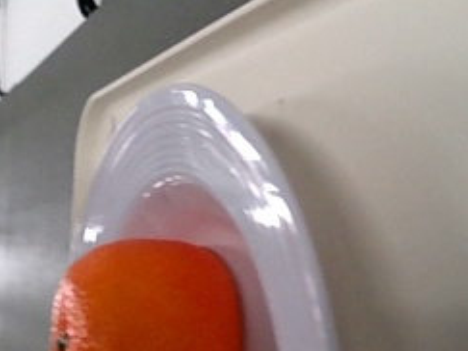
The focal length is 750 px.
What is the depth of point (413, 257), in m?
0.188
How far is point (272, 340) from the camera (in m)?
0.237
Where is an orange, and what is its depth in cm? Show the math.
Position in the image: (145, 328)
Opposite edges: (51, 339), (241, 339)
Apparent size = 241 − 51 = 190 px
Real size ≈ 6.3 cm
Depth = focal length × real size / apparent size = 750 × 6.3 / 190 = 24.9 cm
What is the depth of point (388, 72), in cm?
20.0
